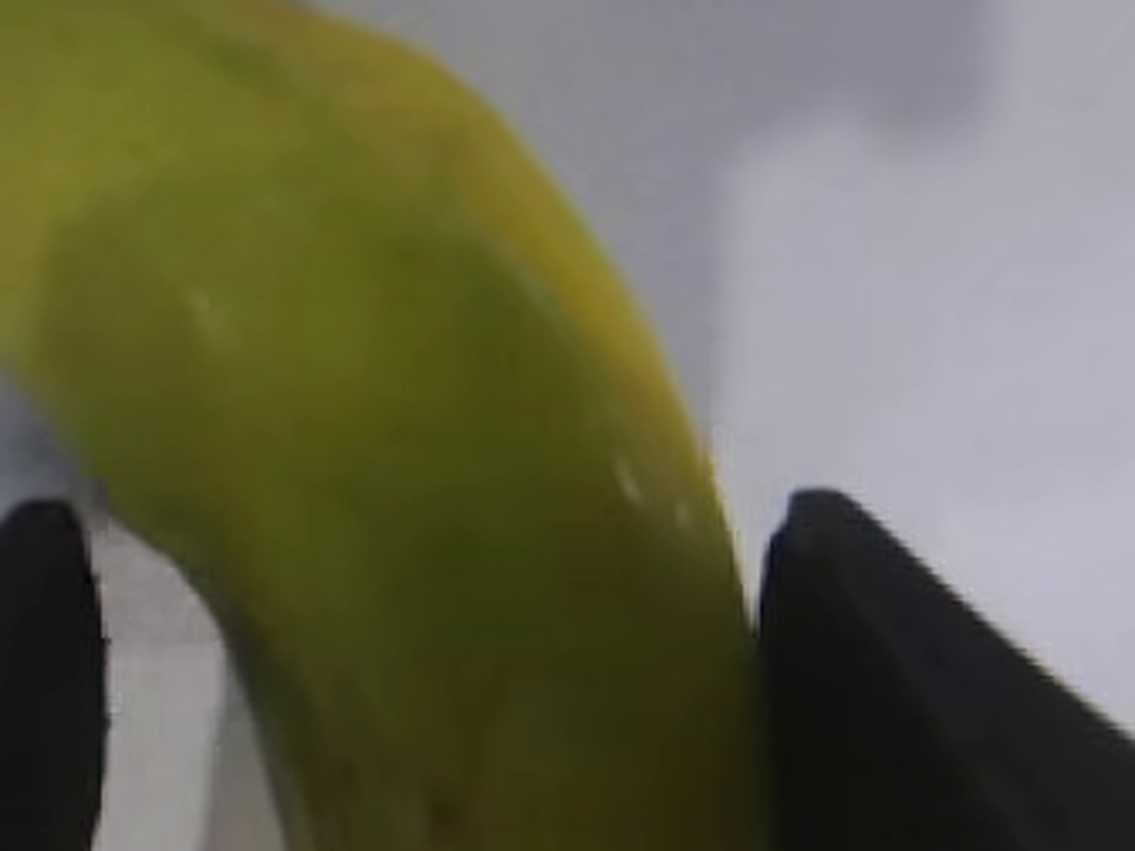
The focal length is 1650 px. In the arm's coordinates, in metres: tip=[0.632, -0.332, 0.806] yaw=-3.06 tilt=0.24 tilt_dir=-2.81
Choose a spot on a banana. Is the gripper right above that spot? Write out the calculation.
Banana: at (369, 467)
Where the gripper would land: (422, 543)
Offset right in the image: about -0.008 m
Offset up in the image: about 0.019 m
Image right, in the arm's axes = (cos(yaw), sin(yaw)) = (cos(-3.06), sin(-3.06)) = (-0.997, -0.082)
Image up, in the arm's axes = (-sin(yaw), cos(yaw)) = (0.082, -0.997)
Move = offset right * image right + offset up * image up = -0.008 * (-0.997, -0.082) + 0.019 * (0.082, -0.997) = (0.010, -0.018) m
Goal = tip + move = (0.632, -0.332) + (0.010, -0.018) = (0.642, -0.350) m
Distance to move = sqrt(0.010^2 + (-0.018)^2) = 0.021 m
Lined up (within 0.02 m)? 0.021 >= 0.02, so no
